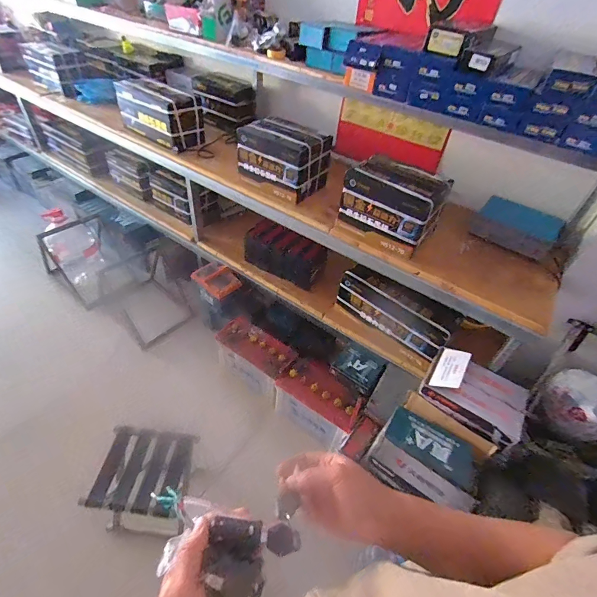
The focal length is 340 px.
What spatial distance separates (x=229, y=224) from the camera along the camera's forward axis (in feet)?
6.22

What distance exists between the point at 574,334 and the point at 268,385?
46.52 inches

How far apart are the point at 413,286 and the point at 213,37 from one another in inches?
54.12

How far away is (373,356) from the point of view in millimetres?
1498

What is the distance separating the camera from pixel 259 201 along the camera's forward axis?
59.53 inches

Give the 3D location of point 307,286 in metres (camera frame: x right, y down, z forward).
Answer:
(0.042, -0.059, 1.679)

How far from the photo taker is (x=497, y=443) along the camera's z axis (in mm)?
1062

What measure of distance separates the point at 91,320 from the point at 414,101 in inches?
74.90

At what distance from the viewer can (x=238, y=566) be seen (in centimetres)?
33.6

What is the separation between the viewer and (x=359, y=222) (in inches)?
48.33

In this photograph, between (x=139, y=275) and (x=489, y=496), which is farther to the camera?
(x=139, y=275)

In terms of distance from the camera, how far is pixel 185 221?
1895 mm

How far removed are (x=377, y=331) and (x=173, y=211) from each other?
4.213 ft

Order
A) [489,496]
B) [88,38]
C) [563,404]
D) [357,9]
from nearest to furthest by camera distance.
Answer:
[489,496] < [563,404] < [357,9] < [88,38]

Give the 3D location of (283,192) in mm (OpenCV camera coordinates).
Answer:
(-61, -431, 1397)

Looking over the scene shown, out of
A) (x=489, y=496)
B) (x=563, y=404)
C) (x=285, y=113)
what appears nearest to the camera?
(x=489, y=496)

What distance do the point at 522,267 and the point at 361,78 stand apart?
0.88 metres

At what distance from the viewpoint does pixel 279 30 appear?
1.38 m

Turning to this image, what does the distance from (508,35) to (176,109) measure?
1250mm

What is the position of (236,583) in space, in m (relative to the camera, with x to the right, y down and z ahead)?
(-0.059, 0.274, 0.331)

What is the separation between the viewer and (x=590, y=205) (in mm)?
1324

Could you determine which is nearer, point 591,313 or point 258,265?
point 591,313

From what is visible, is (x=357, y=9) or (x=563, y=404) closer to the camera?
(x=563, y=404)
